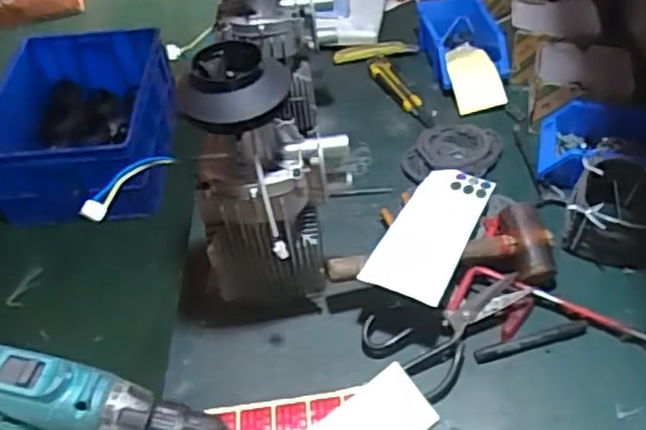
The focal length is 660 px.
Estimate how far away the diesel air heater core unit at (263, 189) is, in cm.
72.1
